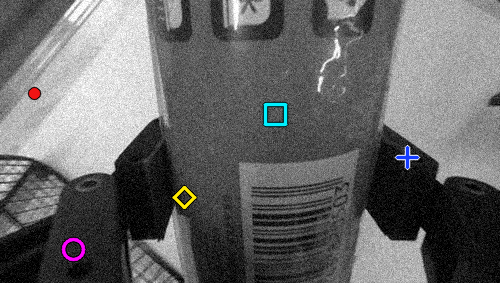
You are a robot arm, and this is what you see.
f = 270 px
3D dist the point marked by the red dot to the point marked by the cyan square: 15.3 inches
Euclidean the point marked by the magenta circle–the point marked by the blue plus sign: 3.3 inches
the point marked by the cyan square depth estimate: 2.4 inches
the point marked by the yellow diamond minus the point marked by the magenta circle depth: 1.0 inches
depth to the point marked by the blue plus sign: 3.0 inches
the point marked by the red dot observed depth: 13.1 inches
